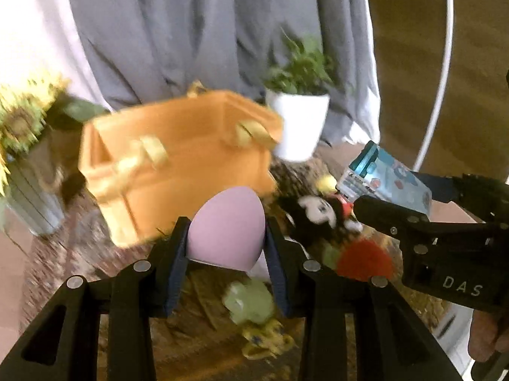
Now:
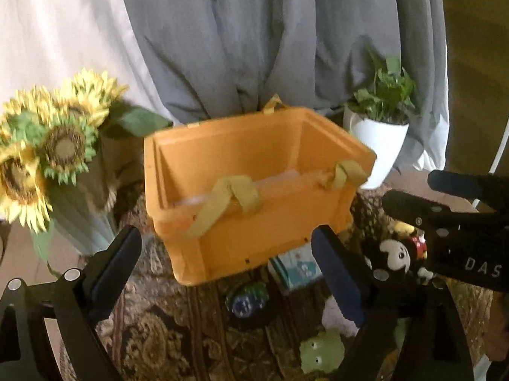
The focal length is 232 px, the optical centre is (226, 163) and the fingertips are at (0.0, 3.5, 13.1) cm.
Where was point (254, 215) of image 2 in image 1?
[166, 169]
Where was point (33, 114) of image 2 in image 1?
out of view
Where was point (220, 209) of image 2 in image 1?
[135, 163]
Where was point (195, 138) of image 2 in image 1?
[127, 121]
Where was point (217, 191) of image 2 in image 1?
[132, 149]
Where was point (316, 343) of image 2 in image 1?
[235, 287]
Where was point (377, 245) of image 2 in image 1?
[295, 201]
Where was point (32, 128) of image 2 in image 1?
out of view
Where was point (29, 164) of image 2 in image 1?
out of view
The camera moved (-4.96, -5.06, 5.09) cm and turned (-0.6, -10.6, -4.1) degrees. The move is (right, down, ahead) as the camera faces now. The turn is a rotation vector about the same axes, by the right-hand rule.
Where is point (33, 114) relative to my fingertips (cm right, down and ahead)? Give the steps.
In image 1: out of view, so can't triangulate
Estimated depth ≈ 18.2 cm
Right of the camera ≈ -20.9 cm
Down from the camera ≈ -5.4 cm
From the fingertips = (right, down, depth) - fingertips = (-20.9, -5.4, 18.2) - (0.0, 3.5, 13.1) = (-20.9, -8.9, 5.1) cm
Would the fingertips close on that exact spot? no
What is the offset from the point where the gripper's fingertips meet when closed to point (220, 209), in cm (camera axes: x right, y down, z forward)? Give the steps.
In image 1: (135, 163)
Lens distortion: small
Corrected for the turn = (135, 163) rotated by (0.6, 10.6, 4.1) degrees = (182, 156)
Disparity in y = 156 - 209 = -53 px
Pixels from centre = 156 - 163 = -7 px
Depth = (focal length · move down - pixels from centre · move ahead) / disparity = (232 · (-5.06) - (-7) · 5.09) / (-53) = (-1173.92 - (-35.63)) / (-53) = -1138.29 / (-53) = 21.5 cm
Right of the camera = (x - centre x) · depth / focal length = (220 - 226) · 21.5 / 232 = -0.6 cm
Down from the camera = (y - centre y) · depth / focal length = (209 - 163) · 21.5 / 232 = 4.3 cm
From the fingertips = (right, down, depth) - fingertips = (-0.6, 4.3, 21.5) - (0.0, 3.5, 13.1) = (-0.6, 0.8, 8.4) cm
Would the fingertips close on that exact spot? no
